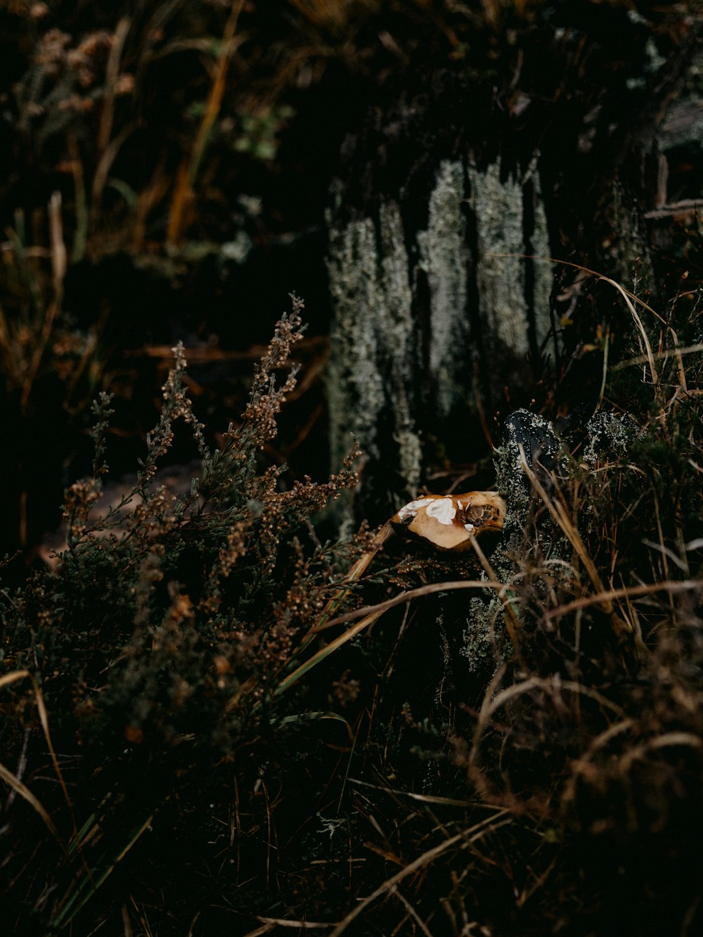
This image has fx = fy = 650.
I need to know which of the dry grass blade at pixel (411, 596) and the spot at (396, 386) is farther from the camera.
The spot at (396, 386)
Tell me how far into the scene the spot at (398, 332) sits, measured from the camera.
Around 67.8 centimeters
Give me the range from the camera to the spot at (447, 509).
Around 51.0 centimeters
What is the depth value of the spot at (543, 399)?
Around 61.6 centimeters
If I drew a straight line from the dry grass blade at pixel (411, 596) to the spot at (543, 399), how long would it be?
Around 25.7 centimeters
